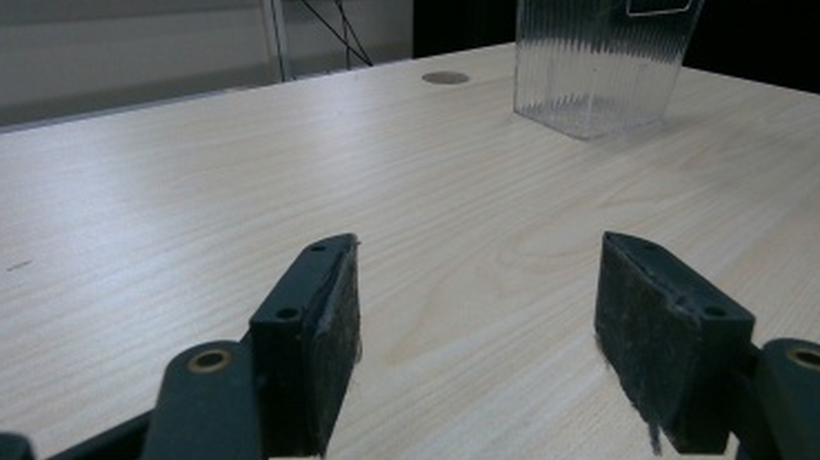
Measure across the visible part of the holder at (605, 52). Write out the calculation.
Physical size ≈ 12.3 cm
Edge pixels: (516, 53), (685, 53)
Size in the image = 685 - 516 = 169 px
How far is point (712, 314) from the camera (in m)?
0.067
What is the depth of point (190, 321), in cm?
18.2
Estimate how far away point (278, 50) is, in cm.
154.4
